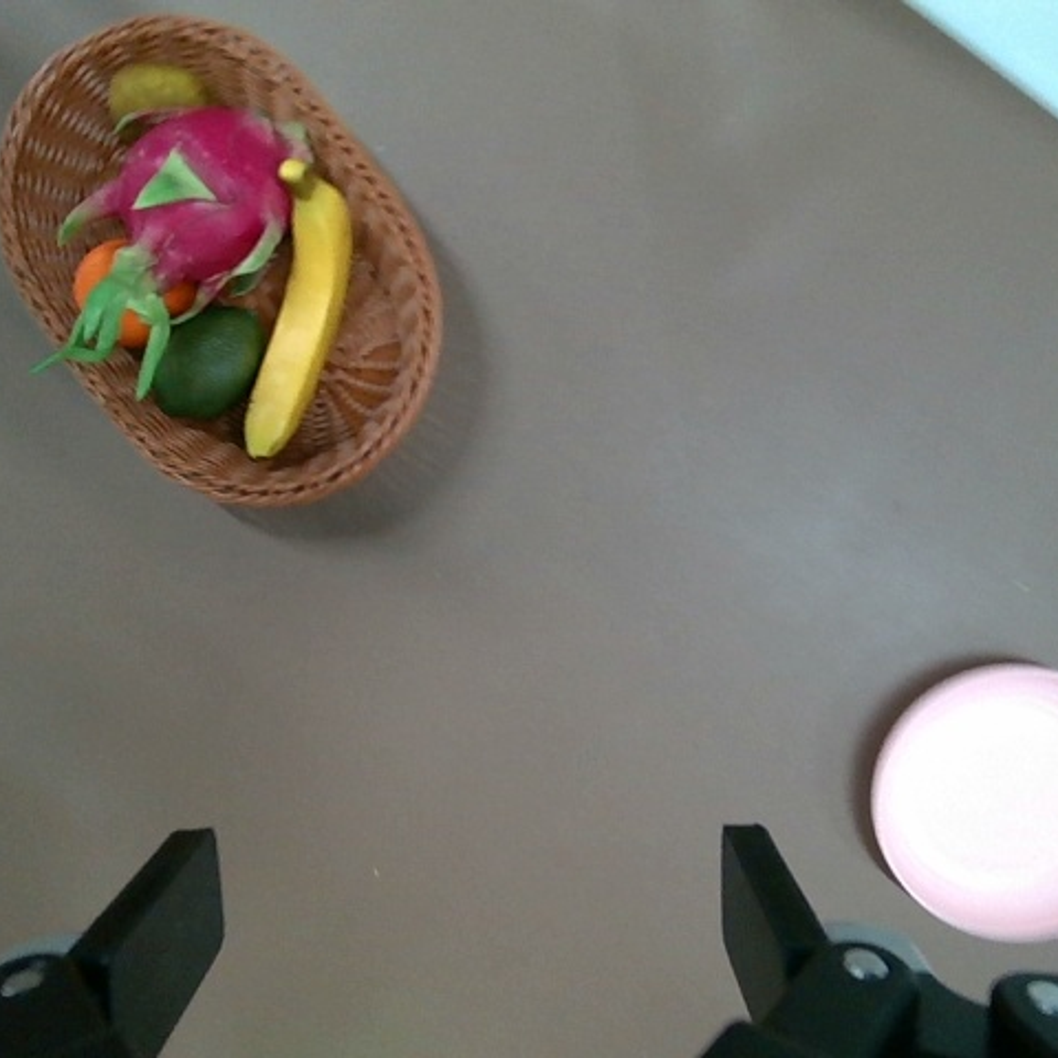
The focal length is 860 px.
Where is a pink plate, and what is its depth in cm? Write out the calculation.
Pixel: (1019, 783)
Opposite edges: (1019, 666), (1019, 940)
Size in pixels = 940 − 666 = 274 px
Physical size ≈ 20.2 cm
Distance from the camera = focal length × physical size / size in pixels = 860 × 20.2 / 274 = 63.4 cm
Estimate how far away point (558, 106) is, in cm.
61.2
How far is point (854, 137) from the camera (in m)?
0.60
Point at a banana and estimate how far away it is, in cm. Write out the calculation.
Pixel: (309, 318)
Opposite edges: (283, 445), (321, 177)
Size in pixels = √((321 − 283)² + (445 − 177)²) = 271 px
Physical size ≈ 17.7 cm
Distance from the camera = focal length × physical size / size in pixels = 860 × 17.7 / 271 = 56.2 cm
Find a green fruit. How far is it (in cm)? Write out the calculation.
Pixel: (210, 362)
Opposite edges: (189, 417), (232, 306)
Size in pixels = √((232 − 189)² + (417 − 306)²) = 119 px
Physical size ≈ 8.1 cm
Distance from the camera = focal length × physical size / size in pixels = 860 × 8.1 / 119 = 58.5 cm
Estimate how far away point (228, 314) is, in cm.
57.6
